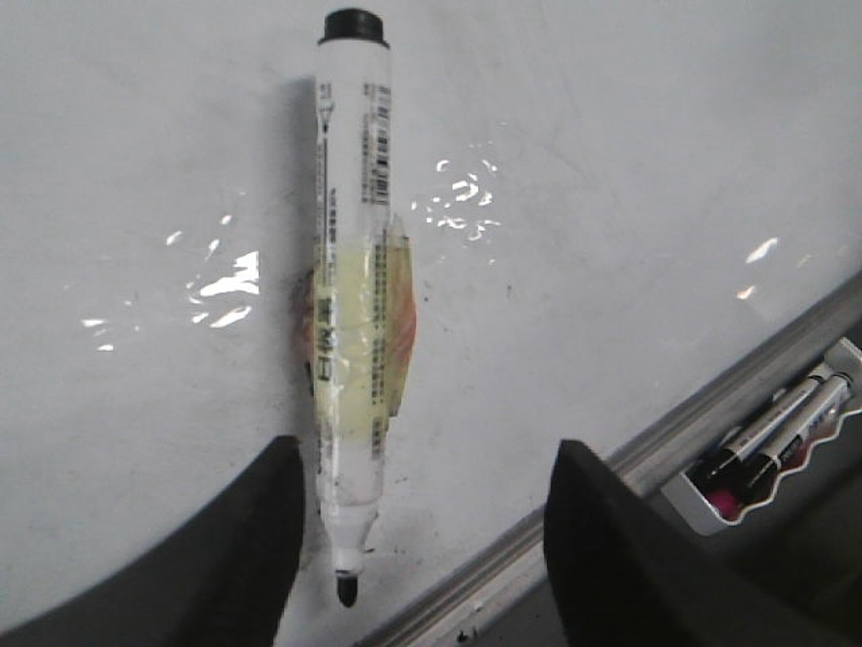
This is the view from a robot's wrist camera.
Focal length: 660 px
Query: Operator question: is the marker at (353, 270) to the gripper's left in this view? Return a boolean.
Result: true
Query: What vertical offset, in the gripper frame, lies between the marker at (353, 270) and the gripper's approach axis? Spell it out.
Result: up: three centimetres
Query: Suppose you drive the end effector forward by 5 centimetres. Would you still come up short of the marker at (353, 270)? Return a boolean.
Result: false
